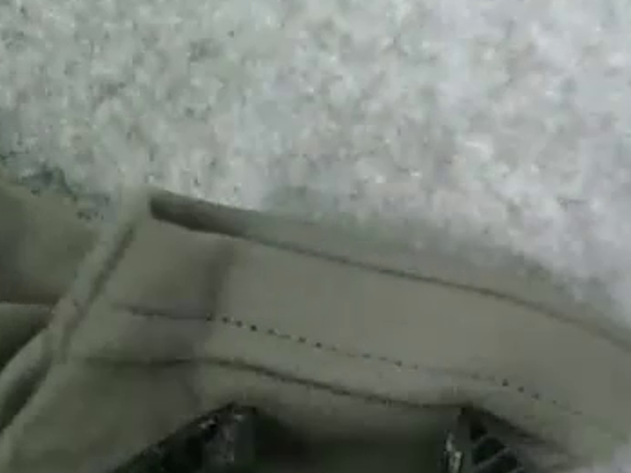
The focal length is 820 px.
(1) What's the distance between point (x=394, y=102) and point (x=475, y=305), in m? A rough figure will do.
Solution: 0.04 m.
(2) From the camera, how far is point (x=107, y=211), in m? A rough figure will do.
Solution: 0.14 m.
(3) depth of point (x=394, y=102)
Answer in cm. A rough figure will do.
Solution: 15 cm.
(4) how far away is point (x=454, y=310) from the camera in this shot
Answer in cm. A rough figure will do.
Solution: 12 cm.
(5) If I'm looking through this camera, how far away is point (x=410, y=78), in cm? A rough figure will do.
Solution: 15 cm.
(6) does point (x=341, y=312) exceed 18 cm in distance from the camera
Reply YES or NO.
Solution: NO.
